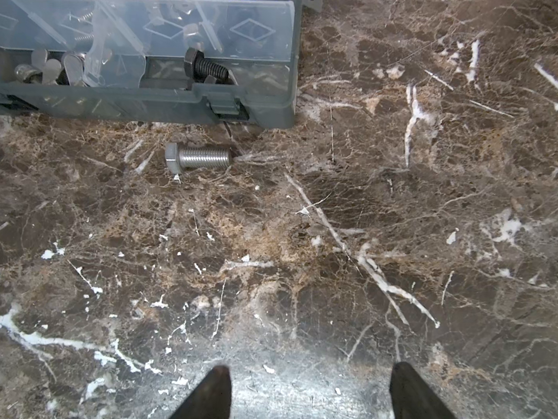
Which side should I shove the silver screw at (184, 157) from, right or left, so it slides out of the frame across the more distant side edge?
left

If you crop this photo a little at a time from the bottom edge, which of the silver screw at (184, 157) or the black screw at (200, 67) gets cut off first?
the silver screw

